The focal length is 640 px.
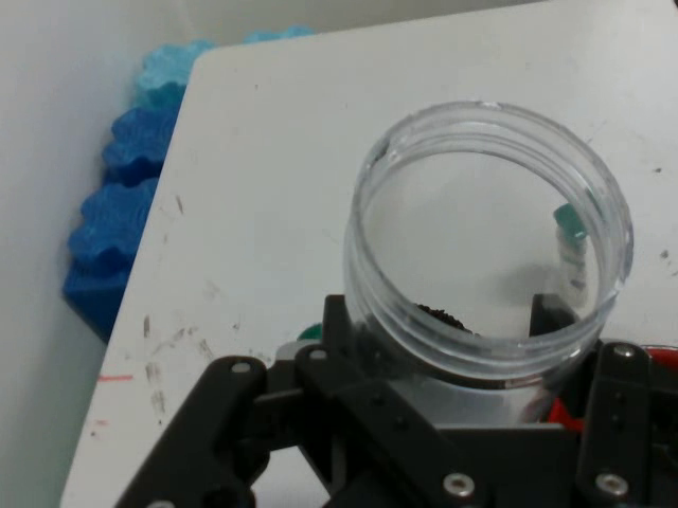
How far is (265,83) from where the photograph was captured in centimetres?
77.7

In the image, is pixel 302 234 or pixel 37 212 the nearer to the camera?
pixel 302 234

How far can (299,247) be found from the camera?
0.61 meters

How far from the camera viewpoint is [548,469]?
0.355 ft

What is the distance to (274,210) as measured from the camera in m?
0.64

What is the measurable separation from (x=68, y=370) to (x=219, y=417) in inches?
26.91

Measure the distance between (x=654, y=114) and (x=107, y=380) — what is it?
1.863 ft

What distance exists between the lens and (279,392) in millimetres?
140

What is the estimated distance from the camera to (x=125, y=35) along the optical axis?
0.95 meters

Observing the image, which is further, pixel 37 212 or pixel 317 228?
pixel 37 212

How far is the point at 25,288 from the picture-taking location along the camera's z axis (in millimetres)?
679

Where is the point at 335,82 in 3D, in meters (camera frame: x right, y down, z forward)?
(-0.006, -0.201, 0.755)

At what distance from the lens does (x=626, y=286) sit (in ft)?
1.71

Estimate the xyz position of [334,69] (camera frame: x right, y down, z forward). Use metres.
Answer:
(-0.007, -0.221, 0.771)

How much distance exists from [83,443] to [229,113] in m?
0.40

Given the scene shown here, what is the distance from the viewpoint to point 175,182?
2.276 ft

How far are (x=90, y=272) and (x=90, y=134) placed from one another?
0.20 m

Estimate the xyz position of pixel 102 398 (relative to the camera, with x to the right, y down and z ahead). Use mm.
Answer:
(-199, 122, 540)

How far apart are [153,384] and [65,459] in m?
0.25

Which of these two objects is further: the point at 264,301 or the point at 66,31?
the point at 66,31

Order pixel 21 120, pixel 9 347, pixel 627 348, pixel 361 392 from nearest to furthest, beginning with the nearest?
pixel 361 392 < pixel 627 348 < pixel 9 347 < pixel 21 120

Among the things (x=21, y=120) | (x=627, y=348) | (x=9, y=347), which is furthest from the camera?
(x=21, y=120)

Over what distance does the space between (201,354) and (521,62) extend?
468 mm
